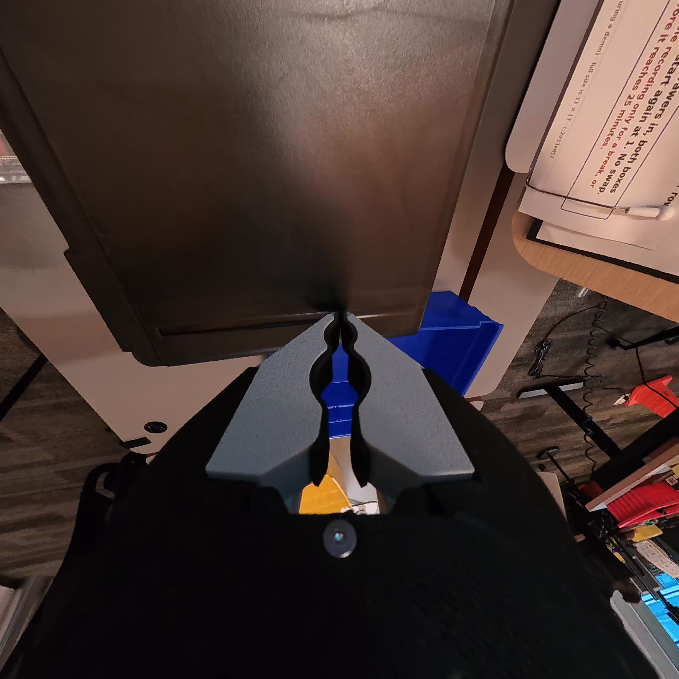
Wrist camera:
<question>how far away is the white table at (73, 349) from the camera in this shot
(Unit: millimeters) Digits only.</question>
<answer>369</answer>
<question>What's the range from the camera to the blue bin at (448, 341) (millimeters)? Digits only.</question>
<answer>447</answer>
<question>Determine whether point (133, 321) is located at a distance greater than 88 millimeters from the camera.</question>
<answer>yep</answer>
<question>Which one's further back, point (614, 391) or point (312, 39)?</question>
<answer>point (614, 391)</answer>
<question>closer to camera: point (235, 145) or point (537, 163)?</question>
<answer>point (235, 145)</answer>
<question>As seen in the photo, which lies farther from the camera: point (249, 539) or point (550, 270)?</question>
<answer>point (550, 270)</answer>
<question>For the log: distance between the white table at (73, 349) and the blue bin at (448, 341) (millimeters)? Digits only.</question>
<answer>521</answer>
